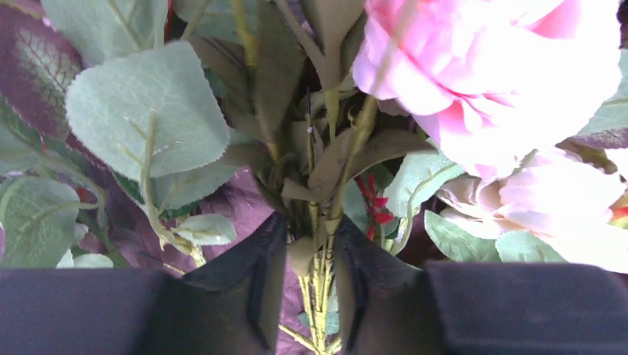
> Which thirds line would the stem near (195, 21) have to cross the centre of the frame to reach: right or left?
right
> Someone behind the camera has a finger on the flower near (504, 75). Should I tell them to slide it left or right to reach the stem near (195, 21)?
left
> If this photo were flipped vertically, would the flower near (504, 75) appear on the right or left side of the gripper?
right
